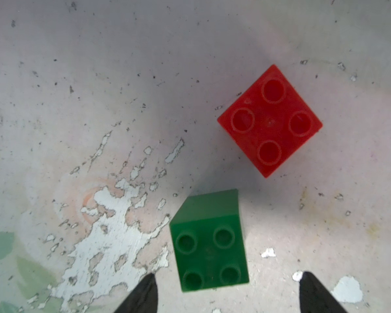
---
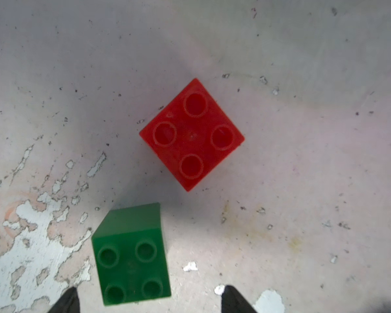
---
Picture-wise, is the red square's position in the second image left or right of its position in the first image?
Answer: left
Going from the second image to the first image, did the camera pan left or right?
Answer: left
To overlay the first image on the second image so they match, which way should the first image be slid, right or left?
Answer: left
